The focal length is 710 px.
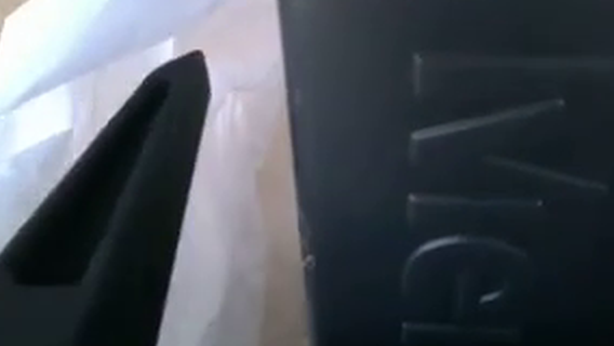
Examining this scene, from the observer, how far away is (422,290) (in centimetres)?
6.8

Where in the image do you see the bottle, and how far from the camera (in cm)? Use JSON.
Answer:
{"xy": [526, 145], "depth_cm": 5.5}

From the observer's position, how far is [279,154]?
0.167 meters

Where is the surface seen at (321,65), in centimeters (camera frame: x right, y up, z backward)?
(0.1, 0.8, -5.2)

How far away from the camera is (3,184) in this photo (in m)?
0.169

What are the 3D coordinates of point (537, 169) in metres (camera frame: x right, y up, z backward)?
(0.019, 0.000, -0.057)

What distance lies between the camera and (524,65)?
4.9 centimetres

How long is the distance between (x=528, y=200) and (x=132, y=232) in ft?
0.160

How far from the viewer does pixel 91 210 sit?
0.091 metres

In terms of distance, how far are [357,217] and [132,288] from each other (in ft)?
0.123

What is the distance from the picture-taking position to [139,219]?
91mm

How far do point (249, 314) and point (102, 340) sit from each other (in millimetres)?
63

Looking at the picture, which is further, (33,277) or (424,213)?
(33,277)

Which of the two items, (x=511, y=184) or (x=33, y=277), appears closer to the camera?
(x=511, y=184)

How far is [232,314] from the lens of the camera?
14.2 centimetres

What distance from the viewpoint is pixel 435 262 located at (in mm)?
65
